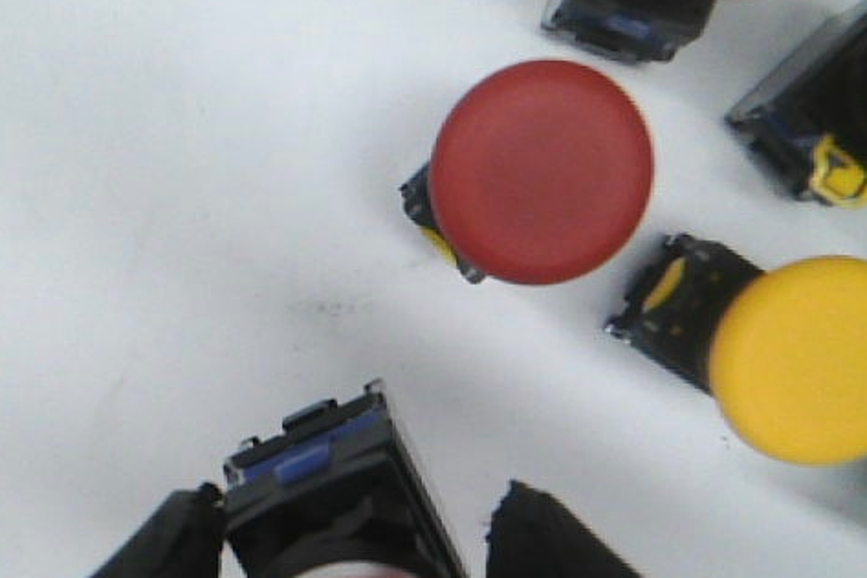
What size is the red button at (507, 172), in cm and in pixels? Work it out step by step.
Physical span ≈ 3.8 cm
Edge pixels: (429, 172), (653, 172)
Span in pixels = 653 − 429 = 224 px
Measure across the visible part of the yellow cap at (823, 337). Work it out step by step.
Physical span ≈ 3.7 cm
Edge pixels: (823, 257), (823, 463)
Span in pixels = 463 − 257 = 206 px
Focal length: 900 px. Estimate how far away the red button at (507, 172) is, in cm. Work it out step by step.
Depth = focal length × physical span / span in pixels = 900 × 3.8 / 224 = 15.3 cm
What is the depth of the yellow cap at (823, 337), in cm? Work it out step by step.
Depth = focal length × physical span / span in pixels = 900 × 3.7 / 206 = 16.2 cm
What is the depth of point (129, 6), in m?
0.224
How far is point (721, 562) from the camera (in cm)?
24.6
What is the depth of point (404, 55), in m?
0.225
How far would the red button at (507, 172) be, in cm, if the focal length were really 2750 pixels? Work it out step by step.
Depth = focal length × physical span / span in pixels = 2750 × 3.8 / 224 = 46.7 cm
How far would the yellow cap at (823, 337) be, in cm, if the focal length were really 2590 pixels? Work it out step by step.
Depth = focal length × physical span / span in pixels = 2590 × 3.7 / 206 = 46.5 cm
